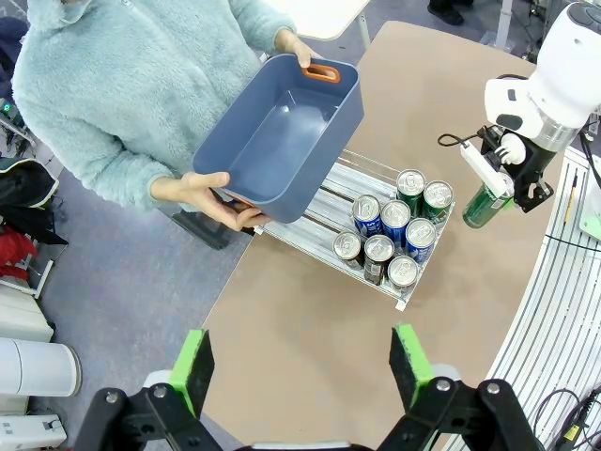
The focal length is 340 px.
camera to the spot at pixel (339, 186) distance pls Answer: 75.9 cm
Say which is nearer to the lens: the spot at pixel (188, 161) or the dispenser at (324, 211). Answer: the spot at pixel (188, 161)
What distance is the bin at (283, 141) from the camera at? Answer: 61.9 cm
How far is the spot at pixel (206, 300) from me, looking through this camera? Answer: 177.1 cm
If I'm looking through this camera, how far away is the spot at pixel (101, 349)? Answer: 186.6 cm
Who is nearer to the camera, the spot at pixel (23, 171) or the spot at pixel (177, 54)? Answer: the spot at pixel (177, 54)
